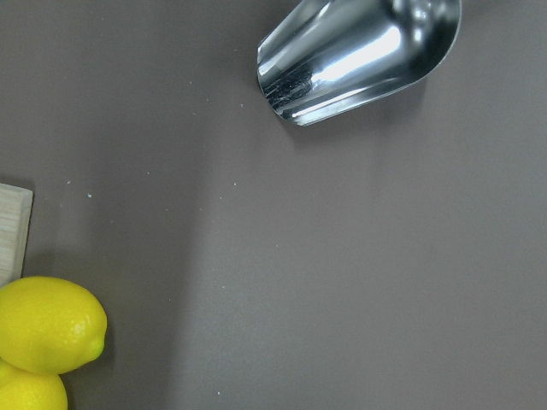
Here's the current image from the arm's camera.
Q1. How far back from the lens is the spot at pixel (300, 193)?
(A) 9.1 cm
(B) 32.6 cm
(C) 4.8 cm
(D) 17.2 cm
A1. B

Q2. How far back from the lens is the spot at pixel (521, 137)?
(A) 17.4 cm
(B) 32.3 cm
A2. B

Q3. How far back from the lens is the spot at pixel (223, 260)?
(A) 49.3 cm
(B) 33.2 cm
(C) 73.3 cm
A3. B

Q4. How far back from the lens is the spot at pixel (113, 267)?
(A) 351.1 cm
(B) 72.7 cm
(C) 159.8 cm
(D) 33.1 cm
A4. D

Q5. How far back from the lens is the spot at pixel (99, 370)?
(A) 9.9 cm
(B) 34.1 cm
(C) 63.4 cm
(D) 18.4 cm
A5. B

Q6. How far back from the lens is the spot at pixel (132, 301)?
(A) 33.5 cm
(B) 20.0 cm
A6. A

